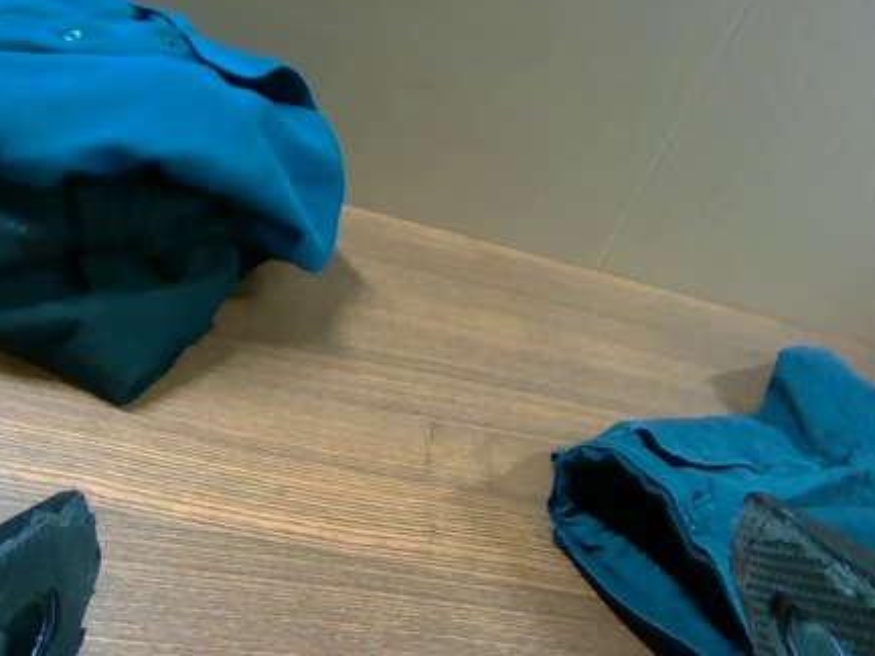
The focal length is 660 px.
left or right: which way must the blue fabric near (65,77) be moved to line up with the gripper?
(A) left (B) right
B
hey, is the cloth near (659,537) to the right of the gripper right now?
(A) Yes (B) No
A
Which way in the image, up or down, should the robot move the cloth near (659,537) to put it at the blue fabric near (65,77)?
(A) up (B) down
A
